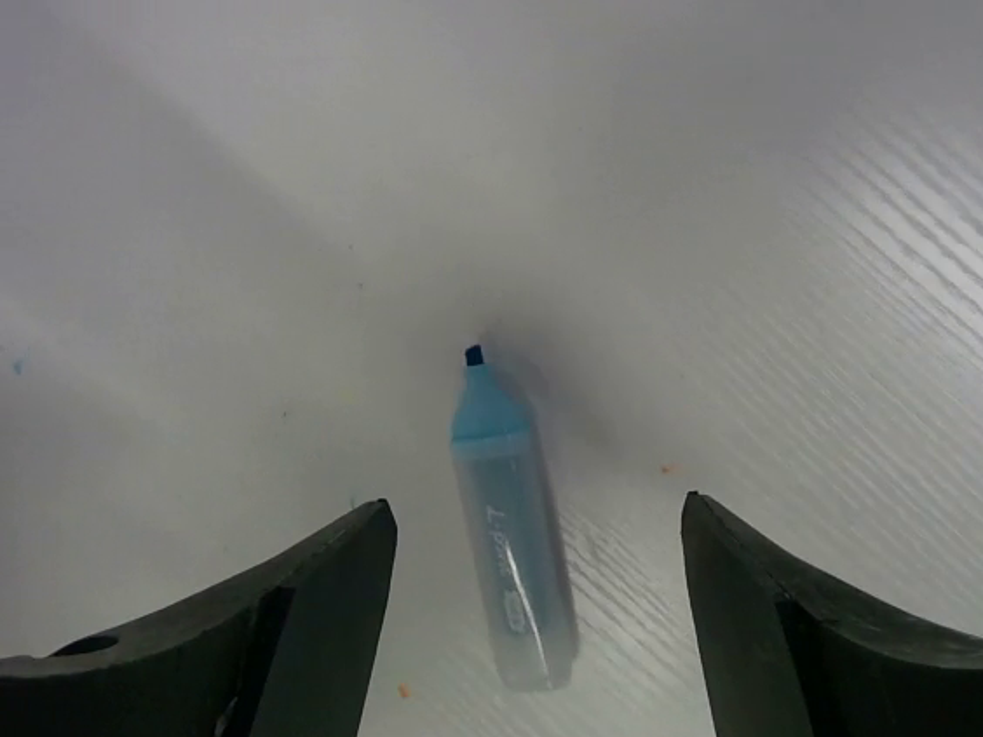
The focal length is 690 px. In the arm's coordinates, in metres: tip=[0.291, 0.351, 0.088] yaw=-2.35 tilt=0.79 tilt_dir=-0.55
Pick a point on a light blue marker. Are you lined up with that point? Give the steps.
Light blue marker: at (497, 457)
Where the gripper would land if lowered straight down: (586, 469)
Gap right in the picture ≈ -0.023 m
Gap up in the picture ≈ 0.005 m
Picture right, in the arm's axes = (cos(yaw), sin(yaw)) = (cos(-2.35), sin(-2.35)) = (-0.703, -0.711)
Picture up, in the arm's axes = (-sin(yaw), cos(yaw)) = (0.711, -0.703)
Move = gap right · picture right + gap up · picture up = -0.023 · (-0.703, -0.711) + 0.005 · (0.711, -0.703) = (0.020, 0.013) m
Target = tip + move = (0.291, 0.351) + (0.020, 0.013) = (0.311, 0.364) m
Distance to move = √(0.020² + 0.013²) = 0.024 m
Lined up (within 0.02 m)? 0.024 ≥ 0.02, so no
